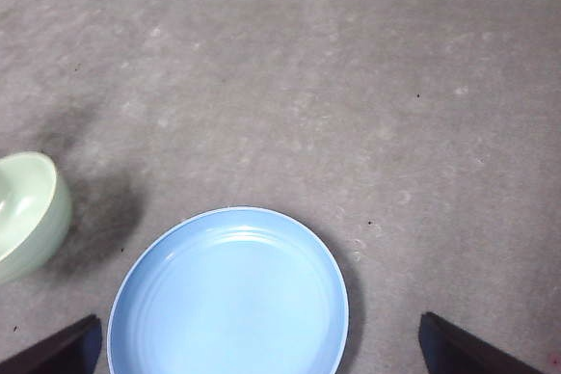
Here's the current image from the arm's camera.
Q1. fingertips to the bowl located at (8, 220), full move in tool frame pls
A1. The hand-frame displacement from the fingertips to the bowl located at (8, 220) is 248 mm to the left, 81 mm down and 299 mm forward.

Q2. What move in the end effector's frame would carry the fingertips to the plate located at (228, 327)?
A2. It's 27 mm to the left, 145 mm down and 209 mm forward in the gripper's frame.

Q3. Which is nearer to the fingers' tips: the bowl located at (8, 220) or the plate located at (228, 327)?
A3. That's the plate.

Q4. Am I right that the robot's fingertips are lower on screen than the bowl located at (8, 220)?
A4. Yes.

